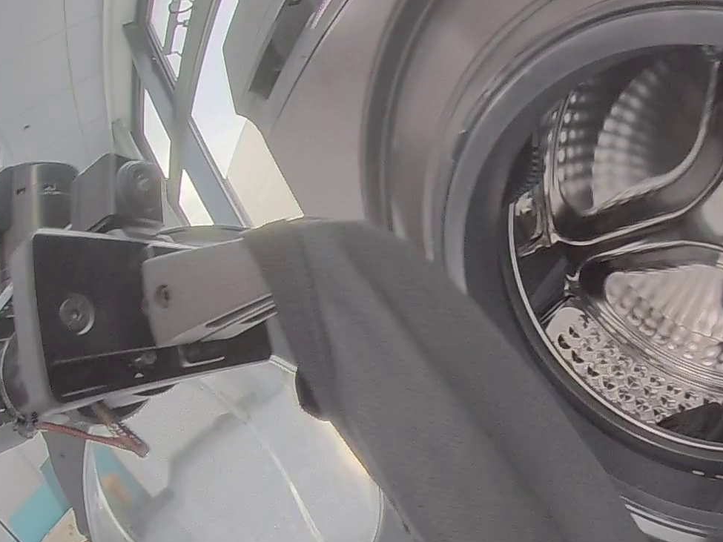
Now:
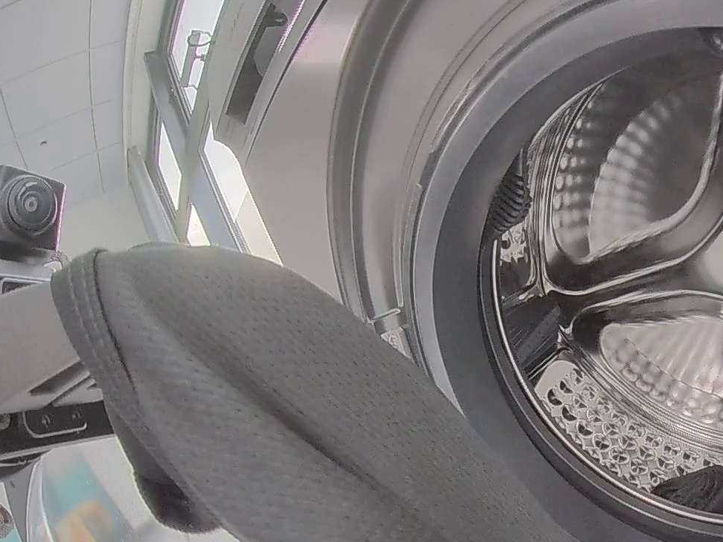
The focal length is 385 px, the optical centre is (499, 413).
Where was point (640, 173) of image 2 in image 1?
[640, 126]
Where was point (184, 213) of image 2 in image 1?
[175, 179]
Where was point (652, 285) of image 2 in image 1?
[653, 236]
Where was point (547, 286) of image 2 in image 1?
[554, 237]
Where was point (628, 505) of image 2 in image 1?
[635, 435]
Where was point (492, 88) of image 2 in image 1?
[517, 81]
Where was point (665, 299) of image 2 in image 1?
[666, 249]
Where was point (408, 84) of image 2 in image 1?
[438, 71]
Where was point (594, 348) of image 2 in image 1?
[599, 295]
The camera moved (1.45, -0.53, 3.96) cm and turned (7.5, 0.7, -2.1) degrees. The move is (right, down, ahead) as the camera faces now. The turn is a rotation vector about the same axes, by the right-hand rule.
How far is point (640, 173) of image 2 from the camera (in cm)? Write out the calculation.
Match in image 1: (640, 126)
Lens distortion: too large to triangulate
Depth by eye ≈ 36.0 cm
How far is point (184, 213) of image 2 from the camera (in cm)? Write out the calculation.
Match in image 1: (175, 179)
Lens distortion: too large to triangulate
Depth by eye ≈ 226.6 cm
